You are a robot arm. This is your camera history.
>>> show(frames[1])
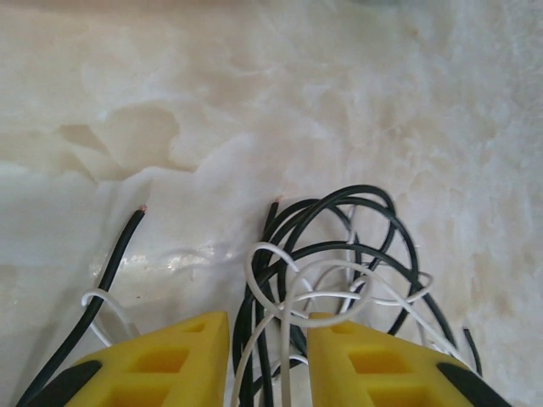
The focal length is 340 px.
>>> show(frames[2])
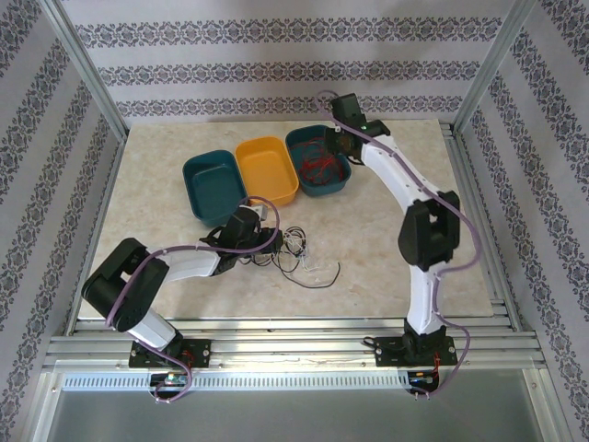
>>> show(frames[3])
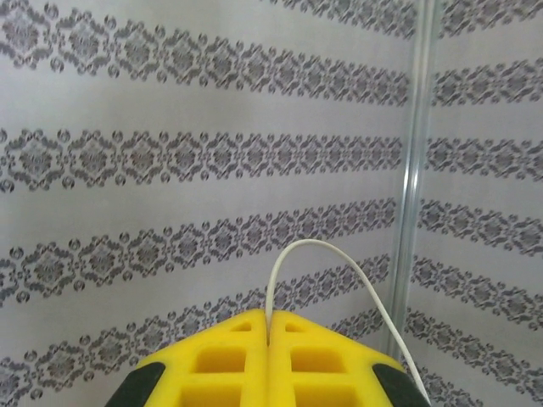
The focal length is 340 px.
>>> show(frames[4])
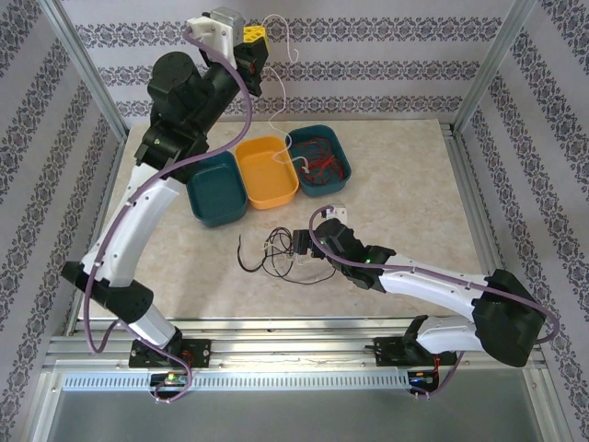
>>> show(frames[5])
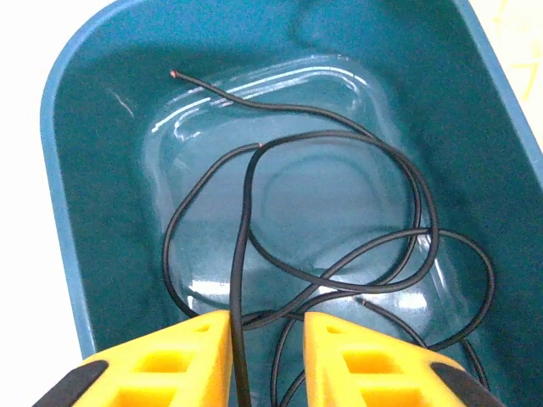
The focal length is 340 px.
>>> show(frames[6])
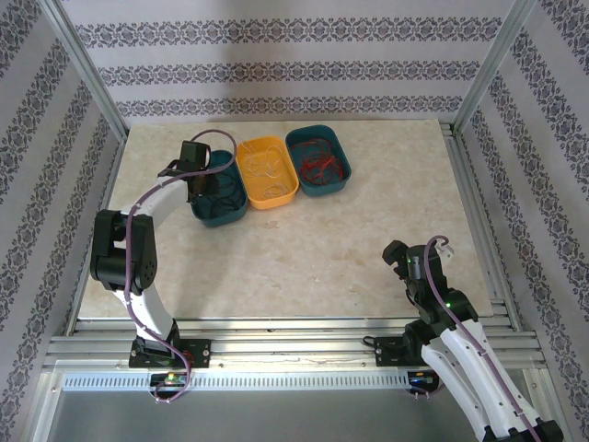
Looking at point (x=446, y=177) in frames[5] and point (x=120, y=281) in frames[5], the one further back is point (x=446, y=177) in frames[5].
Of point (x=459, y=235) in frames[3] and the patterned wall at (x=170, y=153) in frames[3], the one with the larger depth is point (x=459, y=235) in frames[3].
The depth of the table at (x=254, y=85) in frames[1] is 15.1 centimeters.
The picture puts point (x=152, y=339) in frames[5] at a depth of 7.3 centimeters.
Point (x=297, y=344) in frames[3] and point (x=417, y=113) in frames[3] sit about 76.2 centimeters from each other.
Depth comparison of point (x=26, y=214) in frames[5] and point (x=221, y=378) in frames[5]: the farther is point (x=26, y=214) in frames[5].
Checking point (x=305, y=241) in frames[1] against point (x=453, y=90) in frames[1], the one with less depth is point (x=305, y=241) in frames[1].
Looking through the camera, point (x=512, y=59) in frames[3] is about 57.8 centimeters away.
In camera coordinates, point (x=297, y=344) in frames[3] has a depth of 7.2 centimeters.
